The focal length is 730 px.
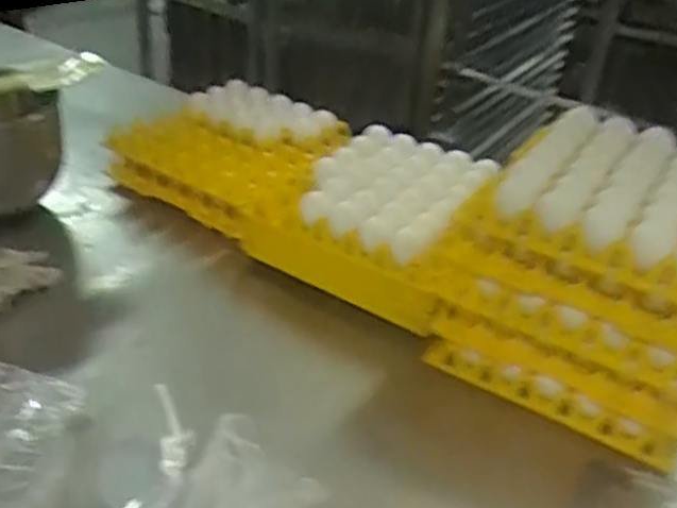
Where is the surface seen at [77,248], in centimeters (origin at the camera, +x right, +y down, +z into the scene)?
(-36.3, -0.8, 103.0)

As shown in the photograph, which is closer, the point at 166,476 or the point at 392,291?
the point at 166,476

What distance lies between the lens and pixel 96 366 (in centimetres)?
84.3

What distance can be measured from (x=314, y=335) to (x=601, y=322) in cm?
37.3

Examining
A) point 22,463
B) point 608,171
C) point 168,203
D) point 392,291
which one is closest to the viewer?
point 22,463

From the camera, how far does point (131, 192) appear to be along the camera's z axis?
121.5 cm

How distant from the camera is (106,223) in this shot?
111.4cm

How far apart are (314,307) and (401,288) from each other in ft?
0.44

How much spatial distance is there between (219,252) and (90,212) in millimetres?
218

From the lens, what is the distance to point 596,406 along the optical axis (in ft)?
2.54

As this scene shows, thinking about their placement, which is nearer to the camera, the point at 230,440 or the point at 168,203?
the point at 230,440

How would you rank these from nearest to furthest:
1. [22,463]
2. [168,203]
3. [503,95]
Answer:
[22,463]
[168,203]
[503,95]

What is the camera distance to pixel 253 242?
3.328ft

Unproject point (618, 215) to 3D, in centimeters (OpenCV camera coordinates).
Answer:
(27.6, -3.8, 71.1)

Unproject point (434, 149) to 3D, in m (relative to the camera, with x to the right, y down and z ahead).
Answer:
(0.144, -0.158, 1.098)

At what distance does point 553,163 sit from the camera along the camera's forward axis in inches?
31.21

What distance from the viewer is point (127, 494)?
0.69m

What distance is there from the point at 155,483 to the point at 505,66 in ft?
4.40

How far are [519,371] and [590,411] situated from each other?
0.287 feet

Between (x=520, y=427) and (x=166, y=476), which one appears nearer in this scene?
(x=166, y=476)

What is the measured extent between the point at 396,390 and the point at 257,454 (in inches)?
9.13

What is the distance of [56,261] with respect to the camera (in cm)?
97.9

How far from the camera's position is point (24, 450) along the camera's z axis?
69.0 centimetres
